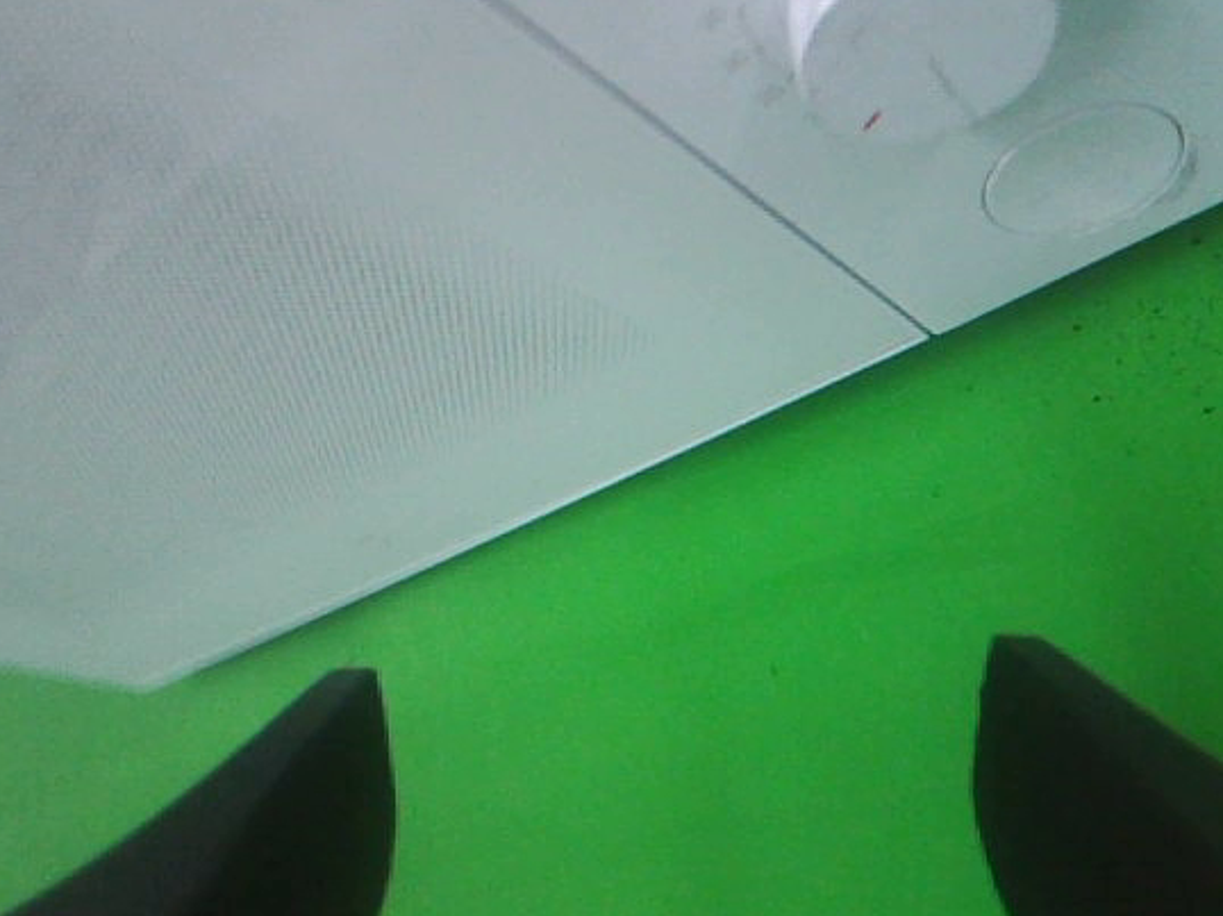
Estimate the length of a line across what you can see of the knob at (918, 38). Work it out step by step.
Actual size ≈ 3.5 cm
Endpoints: (789, 38), (1053, 38)
Apparent size = 1053 - 789 = 264 px
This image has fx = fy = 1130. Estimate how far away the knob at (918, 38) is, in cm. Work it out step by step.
Distance from the camera = focal length × actual size / apparent size = 1130 × 3.5 / 264 = 15.0 cm
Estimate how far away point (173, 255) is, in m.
0.205
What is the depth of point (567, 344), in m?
0.236
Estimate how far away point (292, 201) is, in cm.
19.5
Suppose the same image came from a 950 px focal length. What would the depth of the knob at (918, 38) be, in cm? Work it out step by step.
Distance from the camera = focal length × actual size / apparent size = 950 × 3.5 / 264 = 12.6 cm
